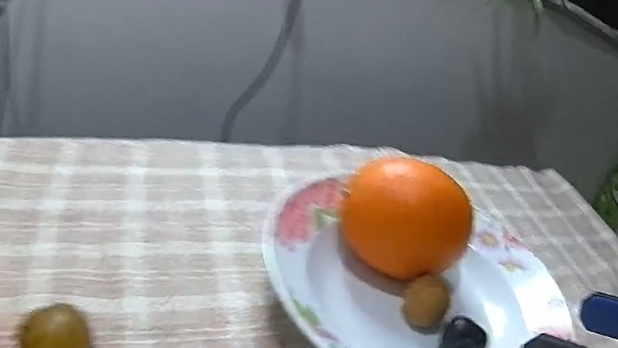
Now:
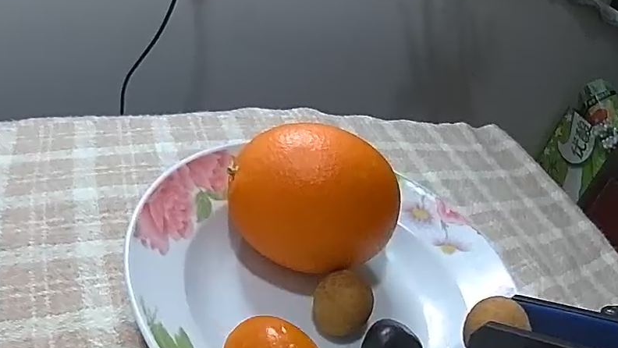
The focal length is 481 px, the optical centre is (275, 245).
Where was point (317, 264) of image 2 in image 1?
[407, 270]
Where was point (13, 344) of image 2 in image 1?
[161, 314]
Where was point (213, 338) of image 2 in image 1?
[329, 319]
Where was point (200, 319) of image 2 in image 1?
[320, 304]
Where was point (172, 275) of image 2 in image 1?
[299, 269]
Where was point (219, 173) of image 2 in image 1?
[332, 195]
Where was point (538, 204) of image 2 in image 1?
[589, 240]
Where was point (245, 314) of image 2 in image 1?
[350, 304]
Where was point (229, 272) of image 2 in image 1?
[338, 273]
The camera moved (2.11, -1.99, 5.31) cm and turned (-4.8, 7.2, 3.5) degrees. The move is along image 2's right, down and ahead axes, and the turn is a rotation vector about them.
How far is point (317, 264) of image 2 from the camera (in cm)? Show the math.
In image 1: (407, 270)
Lens distortion: small
With the camera's turn undone = (407, 270) rotated by (4.8, -7.2, -3.5) degrees = (344, 223)
Disparity in y = 223 - 264 = -41 px
Pixels from centre = 223 - 245 = -22 px
Depth = (focal length × move down - pixels from centre × move ahead) / disparity = (481 × (-1.99) - (-22) × 5.31) / (-41) = (-957.19 - (-116.82)) / (-41) = -840.37 / (-41) = 20.5 cm
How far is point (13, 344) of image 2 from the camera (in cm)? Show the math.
In image 1: (161, 314)
Lens distortion: too large to triangulate
Depth ≈ 16.3 cm
